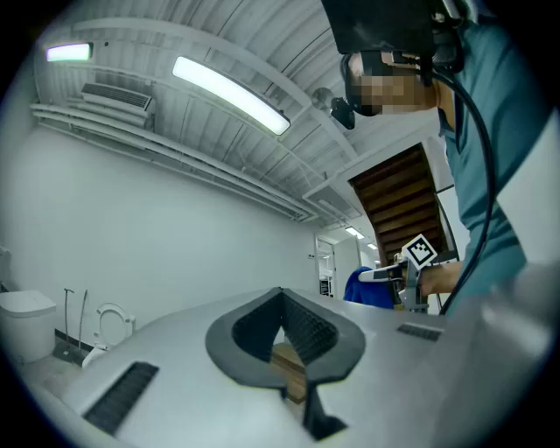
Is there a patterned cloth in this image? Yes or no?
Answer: no
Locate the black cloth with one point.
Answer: I'd need a view that shows the black cloth, and this one doesn't.
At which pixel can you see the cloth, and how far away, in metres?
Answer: 367,288, 0.28 m
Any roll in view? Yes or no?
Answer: no
